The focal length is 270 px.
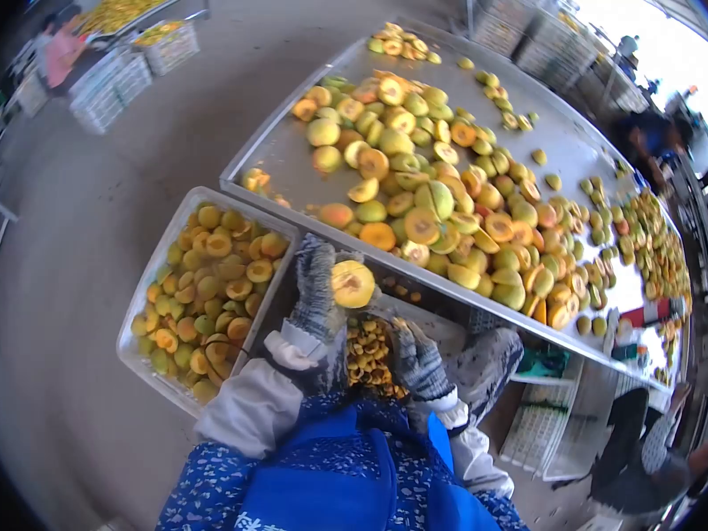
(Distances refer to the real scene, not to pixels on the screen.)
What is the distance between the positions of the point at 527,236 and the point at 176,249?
89.6 cm

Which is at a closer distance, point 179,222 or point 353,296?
point 353,296

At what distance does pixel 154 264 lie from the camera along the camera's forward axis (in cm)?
60.9

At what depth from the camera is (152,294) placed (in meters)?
0.602

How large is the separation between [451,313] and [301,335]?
67.6 cm

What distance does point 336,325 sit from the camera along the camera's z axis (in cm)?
36.1

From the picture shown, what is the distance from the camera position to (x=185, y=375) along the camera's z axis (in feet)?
1.946

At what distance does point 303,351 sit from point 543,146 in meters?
0.942

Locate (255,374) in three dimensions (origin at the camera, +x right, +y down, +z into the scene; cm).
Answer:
(-12.5, 13.9, 31.0)

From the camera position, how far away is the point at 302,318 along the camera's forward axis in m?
0.335

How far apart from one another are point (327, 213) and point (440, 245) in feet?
0.726

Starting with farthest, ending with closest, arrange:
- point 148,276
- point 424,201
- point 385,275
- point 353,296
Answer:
1. point 385,275
2. point 148,276
3. point 424,201
4. point 353,296

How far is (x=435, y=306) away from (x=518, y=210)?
0.445 meters

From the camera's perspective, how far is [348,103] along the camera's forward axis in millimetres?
545

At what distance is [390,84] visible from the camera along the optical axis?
1.764ft

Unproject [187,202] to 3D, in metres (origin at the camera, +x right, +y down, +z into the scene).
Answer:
(-0.472, -0.174, 0.652)

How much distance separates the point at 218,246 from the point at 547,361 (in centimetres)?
96.9

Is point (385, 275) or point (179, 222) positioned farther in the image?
point (385, 275)

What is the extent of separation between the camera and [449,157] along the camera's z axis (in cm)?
58.5

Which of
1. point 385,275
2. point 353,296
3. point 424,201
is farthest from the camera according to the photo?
point 385,275

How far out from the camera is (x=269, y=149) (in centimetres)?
55.0

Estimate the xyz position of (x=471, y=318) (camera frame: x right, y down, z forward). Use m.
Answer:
(0.425, 0.196, 0.911)

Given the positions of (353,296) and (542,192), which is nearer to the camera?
(353,296)
